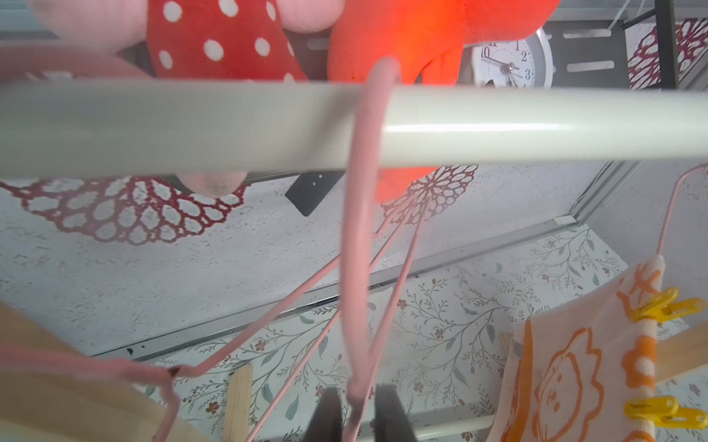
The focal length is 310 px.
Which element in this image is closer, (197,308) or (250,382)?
(250,382)

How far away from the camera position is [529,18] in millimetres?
178

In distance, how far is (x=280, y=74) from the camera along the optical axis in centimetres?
16.1

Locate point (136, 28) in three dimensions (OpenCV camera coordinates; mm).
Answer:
(-95, -79, 140)

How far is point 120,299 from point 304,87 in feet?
1.53

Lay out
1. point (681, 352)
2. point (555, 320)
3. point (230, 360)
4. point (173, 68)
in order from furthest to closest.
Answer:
point (230, 360)
point (555, 320)
point (681, 352)
point (173, 68)

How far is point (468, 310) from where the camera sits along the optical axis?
521mm

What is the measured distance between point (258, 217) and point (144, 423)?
23.7 centimetres

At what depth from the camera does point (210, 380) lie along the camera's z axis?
0.43 meters

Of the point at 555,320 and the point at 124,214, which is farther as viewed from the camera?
the point at 555,320

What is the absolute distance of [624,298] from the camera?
1.011ft

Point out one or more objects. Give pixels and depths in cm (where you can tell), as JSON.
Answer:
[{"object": "hanging towel", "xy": [567, 408], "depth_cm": 32.2}, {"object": "pink hanger", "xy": [356, 240]}]

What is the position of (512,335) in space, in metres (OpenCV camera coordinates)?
(0.262, 0.177, 0.495)

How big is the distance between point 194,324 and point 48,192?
0.887ft

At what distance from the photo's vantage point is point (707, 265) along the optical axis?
0.54 metres

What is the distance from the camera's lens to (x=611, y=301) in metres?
0.32

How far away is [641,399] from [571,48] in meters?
0.32

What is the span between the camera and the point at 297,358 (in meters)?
0.46
